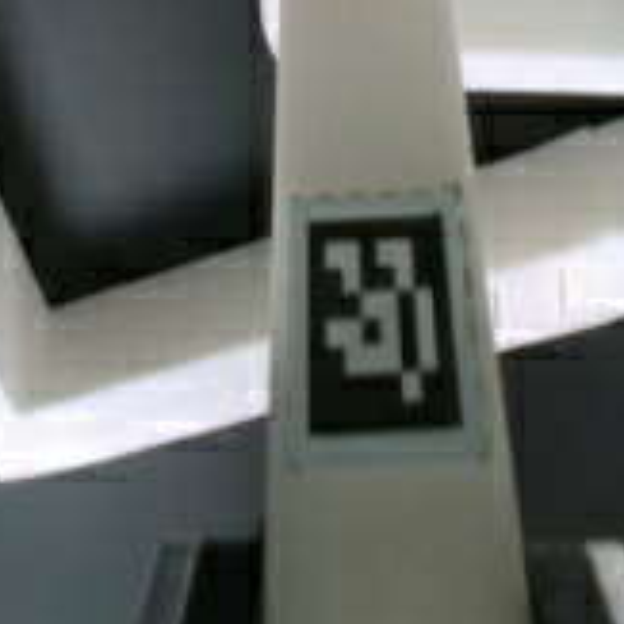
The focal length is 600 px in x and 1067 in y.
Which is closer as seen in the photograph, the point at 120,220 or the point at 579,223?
the point at 579,223

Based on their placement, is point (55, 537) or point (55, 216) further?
point (55, 537)

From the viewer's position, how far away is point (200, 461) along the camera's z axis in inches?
11.00

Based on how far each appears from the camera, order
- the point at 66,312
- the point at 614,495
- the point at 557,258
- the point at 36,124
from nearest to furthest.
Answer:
the point at 557,258, the point at 36,124, the point at 66,312, the point at 614,495

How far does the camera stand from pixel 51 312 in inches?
9.52

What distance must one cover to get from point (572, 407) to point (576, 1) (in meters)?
0.117

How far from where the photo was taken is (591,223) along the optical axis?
179 millimetres

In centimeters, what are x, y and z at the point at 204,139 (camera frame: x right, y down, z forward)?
(-3.6, -3.3, 20.7)

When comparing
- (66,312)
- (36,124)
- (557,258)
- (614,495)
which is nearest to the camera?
(557,258)

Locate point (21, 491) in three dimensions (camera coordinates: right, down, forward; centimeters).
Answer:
(-13.6, 4.7, 29.6)

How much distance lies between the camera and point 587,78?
15.8cm

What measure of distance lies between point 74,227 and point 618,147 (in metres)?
0.189

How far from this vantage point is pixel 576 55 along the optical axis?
15.5 cm

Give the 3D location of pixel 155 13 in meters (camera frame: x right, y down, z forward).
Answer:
(-0.049, -0.052, 0.189)

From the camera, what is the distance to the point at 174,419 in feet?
0.722

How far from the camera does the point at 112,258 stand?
0.231 meters

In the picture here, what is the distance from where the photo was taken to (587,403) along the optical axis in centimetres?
24.8

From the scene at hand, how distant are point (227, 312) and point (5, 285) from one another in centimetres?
7.9

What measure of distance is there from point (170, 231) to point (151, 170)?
0.016m

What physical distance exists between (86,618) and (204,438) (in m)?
0.118

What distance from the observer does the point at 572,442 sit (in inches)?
10.18

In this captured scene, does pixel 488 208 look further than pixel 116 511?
No

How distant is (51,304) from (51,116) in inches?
2.02
